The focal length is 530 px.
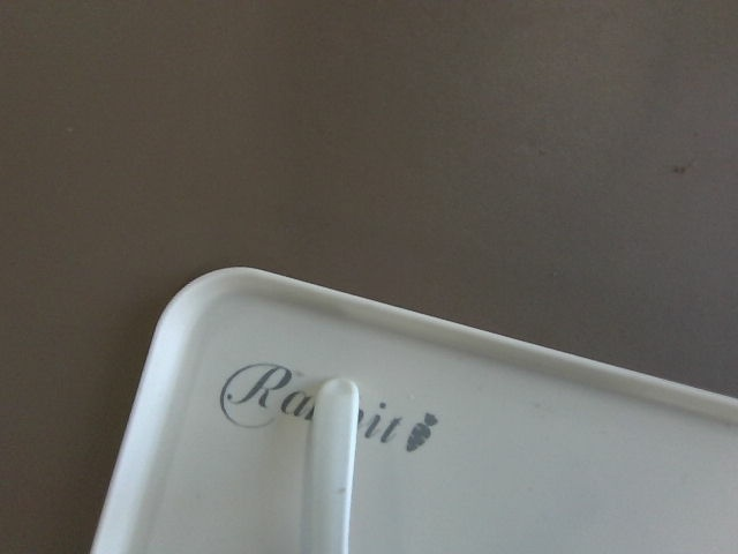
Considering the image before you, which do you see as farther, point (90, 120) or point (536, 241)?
point (90, 120)

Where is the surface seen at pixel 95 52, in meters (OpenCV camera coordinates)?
(-0.126, -0.102, 0.243)

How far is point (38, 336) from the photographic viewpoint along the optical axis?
23.2cm

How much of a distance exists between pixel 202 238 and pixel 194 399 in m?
0.068

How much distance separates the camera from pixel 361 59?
23.1 centimetres

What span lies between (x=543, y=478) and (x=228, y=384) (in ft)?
0.428

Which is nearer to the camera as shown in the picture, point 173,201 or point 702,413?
point 702,413

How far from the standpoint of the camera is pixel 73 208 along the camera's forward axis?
23.6cm

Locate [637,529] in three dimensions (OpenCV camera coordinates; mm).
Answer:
(101, 96, 202)

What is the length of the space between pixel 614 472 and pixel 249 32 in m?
0.238

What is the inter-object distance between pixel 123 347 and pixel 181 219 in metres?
0.060

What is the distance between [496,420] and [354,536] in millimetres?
72

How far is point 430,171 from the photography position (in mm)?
224

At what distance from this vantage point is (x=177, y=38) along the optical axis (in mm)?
240

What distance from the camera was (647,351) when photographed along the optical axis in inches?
8.26

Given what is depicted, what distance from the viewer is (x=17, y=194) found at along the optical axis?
0.784 feet

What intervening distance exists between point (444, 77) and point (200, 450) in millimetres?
186

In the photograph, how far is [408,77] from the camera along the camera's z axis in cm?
22.9

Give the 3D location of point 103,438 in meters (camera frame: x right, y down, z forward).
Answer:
(-0.113, 0.069, 0.225)

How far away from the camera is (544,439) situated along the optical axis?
0.208 m

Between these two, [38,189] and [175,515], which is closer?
[175,515]
